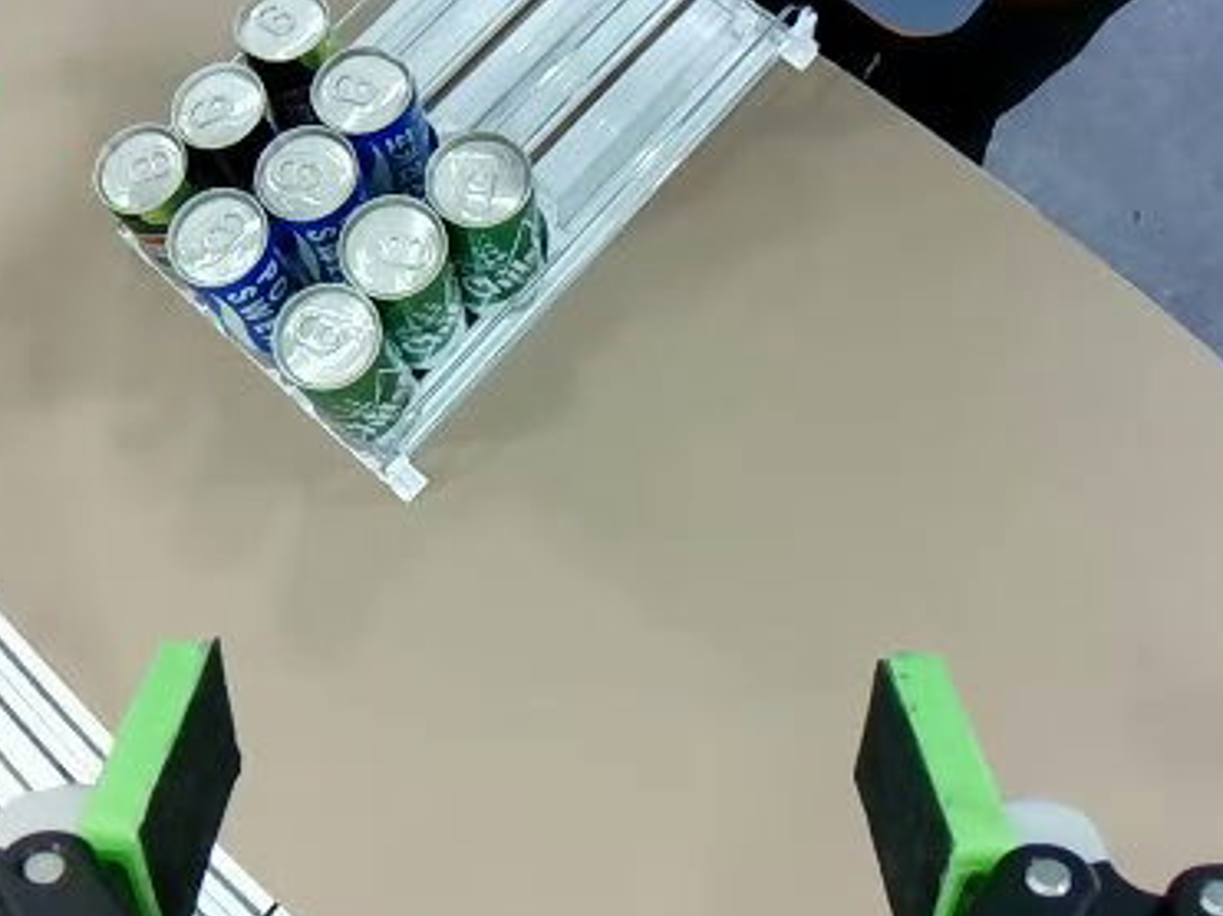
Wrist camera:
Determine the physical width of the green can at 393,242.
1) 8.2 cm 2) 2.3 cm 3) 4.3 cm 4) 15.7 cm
3)

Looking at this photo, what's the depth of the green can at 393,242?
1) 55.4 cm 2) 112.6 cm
1)

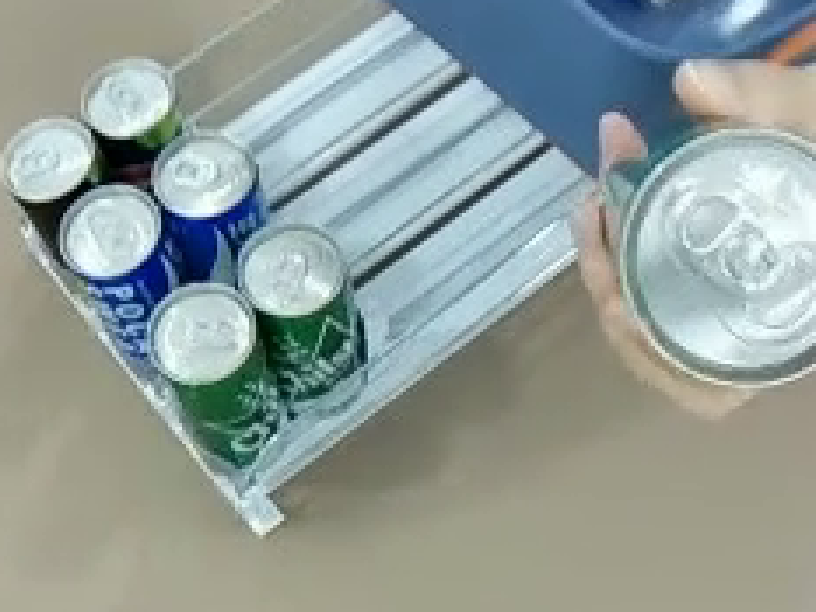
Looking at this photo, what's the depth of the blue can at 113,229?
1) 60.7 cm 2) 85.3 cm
1)

